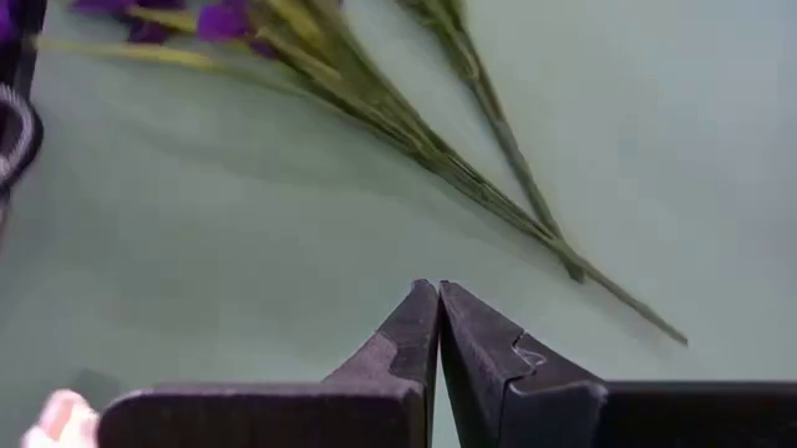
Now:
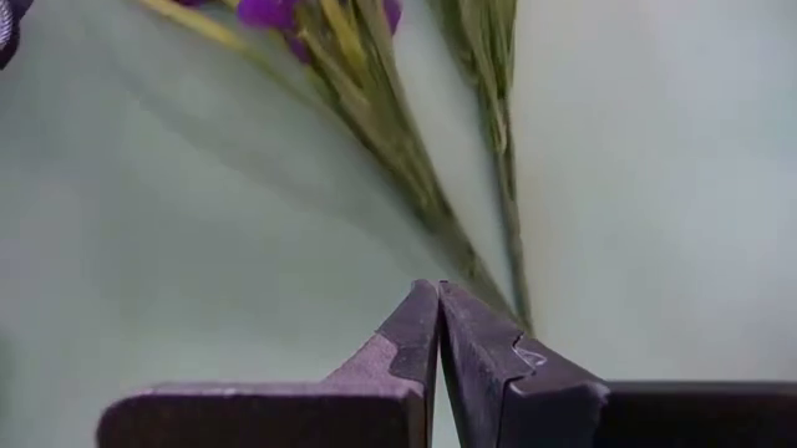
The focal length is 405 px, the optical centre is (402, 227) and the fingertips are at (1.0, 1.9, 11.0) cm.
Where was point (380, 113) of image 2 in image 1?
[354, 80]
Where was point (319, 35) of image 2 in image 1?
[275, 29]
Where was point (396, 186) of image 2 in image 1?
[388, 139]
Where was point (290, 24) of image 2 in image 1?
[246, 27]
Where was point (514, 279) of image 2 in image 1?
[527, 191]
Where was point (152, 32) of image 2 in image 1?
[140, 79]
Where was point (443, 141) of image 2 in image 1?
[418, 86]
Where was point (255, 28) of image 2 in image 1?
[218, 42]
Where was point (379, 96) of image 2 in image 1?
[347, 65]
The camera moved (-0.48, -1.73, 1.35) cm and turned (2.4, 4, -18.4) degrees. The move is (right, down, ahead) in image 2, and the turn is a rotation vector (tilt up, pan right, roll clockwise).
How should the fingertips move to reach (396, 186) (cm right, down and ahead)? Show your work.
In image 1: (388, 139)
Lens distortion: small
Without the rotation = (388, 139) rotated by (-2.4, -4, 18.4) degrees = (386, 152)
Shift in y = 152 − 186 = -34 px
Pixels from centre = 152 − 227 = -75 px
Depth = (focal length × move down − pixels from centre × move ahead) ÷ shift = (405 × (-1.73) − (-75) × 1.35) ÷ (-34) = (-700.65 − (-101.25)) ÷ (-34) = -599.4 ÷ (-34) = 17.6 cm
Right of the camera = (x − centre x) × depth ÷ focal length = (396 − 402) × 17.6 ÷ 405 = -0.3 cm
Down from the camera = (y − centre y) × depth ÷ focal length = (186 − 227) × 17.6 ÷ 405 = -1.8 cm
Offset = (right, down, depth) − fingertips = (-0.3, -1.8, 17.6) − (1.0, 1.9, 11.0) = (-1.3, -3.7, 6.6) cm
Would the fingertips close on that exact spot? no
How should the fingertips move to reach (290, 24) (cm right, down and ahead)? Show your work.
In image 1: (246, 27)
Lens distortion: small
Without the rotation = (246, 27) rotated by (-2.4, -4, 18.4) degrees = (287, 0)
Shift in y = 0 − 24 = -24 px
Pixels from centre = 0 − 227 = -227 px
Depth = (focal length × move down − pixels from centre × move ahead) ÷ shift = (405 × (-1.73) − (-227) × 1.35) ÷ (-24) = (-700.65 − (-306.45)) ÷ (-24) = -394.2 ÷ (-24) = 16.4 cm
Right of the camera = (x − centre x) × depth ÷ focal length = (290 − 402) × 16.4 ÷ 405 = -4.5 cm
Down from the camera = (y − centre y) × depth ÷ focal length = (24 − 227) × 16.4 ÷ 405 = -8.2 cm
Offset = (right, down, depth) − fingertips = (-4.5, -8.2, 16.4) − (1.0, 1.9, 11.0) = (-5.5, -10.1, 5.4) cm
Would the fingertips close on that exact spot? no
